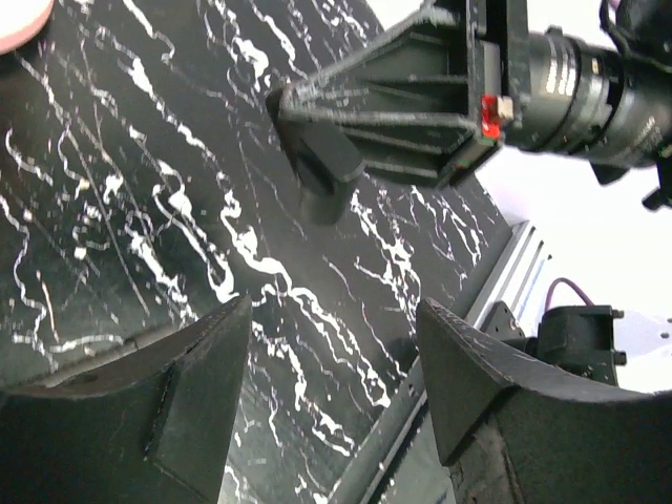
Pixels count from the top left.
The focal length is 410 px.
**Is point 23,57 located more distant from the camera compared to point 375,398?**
Nope

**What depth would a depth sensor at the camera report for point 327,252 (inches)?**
15.5 in

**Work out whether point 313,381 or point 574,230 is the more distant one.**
Point 574,230

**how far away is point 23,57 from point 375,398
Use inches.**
14.9 in

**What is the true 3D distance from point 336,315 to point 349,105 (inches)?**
9.1 in

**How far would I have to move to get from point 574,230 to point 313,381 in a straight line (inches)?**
21.3 in

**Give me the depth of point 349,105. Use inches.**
7.1 in

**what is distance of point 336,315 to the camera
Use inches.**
14.9 in

